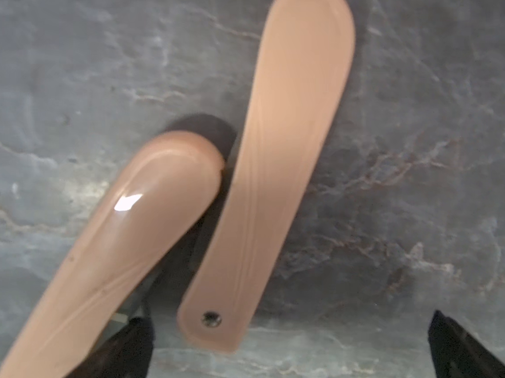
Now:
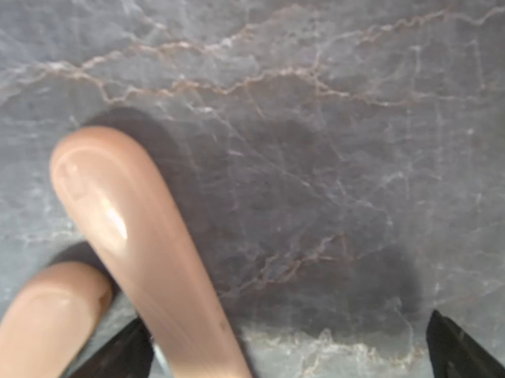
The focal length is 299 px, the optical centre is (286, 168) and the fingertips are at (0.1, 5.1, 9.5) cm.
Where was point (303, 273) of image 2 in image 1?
[411, 177]
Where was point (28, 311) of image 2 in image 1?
[145, 174]
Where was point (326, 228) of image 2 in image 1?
[444, 131]
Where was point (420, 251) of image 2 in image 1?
out of view
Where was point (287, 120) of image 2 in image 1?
[433, 3]
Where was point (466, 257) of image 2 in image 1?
out of view
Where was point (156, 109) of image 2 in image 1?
out of view
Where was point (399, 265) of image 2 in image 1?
[504, 183]
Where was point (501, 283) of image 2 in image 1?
out of view
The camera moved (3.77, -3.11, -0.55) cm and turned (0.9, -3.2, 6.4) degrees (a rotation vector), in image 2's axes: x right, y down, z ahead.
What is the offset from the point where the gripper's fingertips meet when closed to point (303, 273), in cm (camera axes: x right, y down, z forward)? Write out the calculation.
In image 1: (411, 177)
Lens distortion: small
Corrected for the turn = (411, 177) rotated by (-0.9, 3.2, -6.4) degrees = (432, 167)
Shift in x = 432 - 303 = 129 px
Pixels from centre = 432 - 286 = 146 px
Depth = (focal length * move right - pixels from centre * move ahead) / shift = (299 * 3.77 - 146 * (-0.55)) / 129 = (1127.23 - (-80.3)) / 129 = 1207.53 / 129 = 9.4 cm
Right of the camera ≈ 0.6 cm
Down from the camera ≈ 3.1 cm
Offset = (right, down, depth) - fingertips = (0.6, 3.1, 9.4) - (0.1, 5.1, 9.5) = (0.5, -2.0, -0.1) cm
Between the fingers? no
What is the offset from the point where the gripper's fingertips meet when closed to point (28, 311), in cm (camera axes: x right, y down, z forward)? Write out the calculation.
In image 1: (145, 174)
Lens distortion: small
Corrected for the turn = (145, 174) rotated by (-0.9, 3.2, -6.4) degrees = (167, 193)
Shift in x = 167 - 28 = 139 px
Pixels from centre = 167 - 286 = -119 px
Depth = (focal length * move right - pixels from centre * move ahead) / shift = (299 * 3.77 - (-119) * (-0.55)) / 139 = (1127.23 - 65.45) / 139 = 1061.78 / 139 = 7.6 cm
Right of the camera ≈ -6.6 cm
Down from the camera ≈ 3.4 cm
Offset = (right, down, depth) - fingertips = (-6.6, 3.4, 7.6) - (0.1, 5.1, 9.5) = (-6.7, -1.7, -1.9) cm
Between the fingers? no
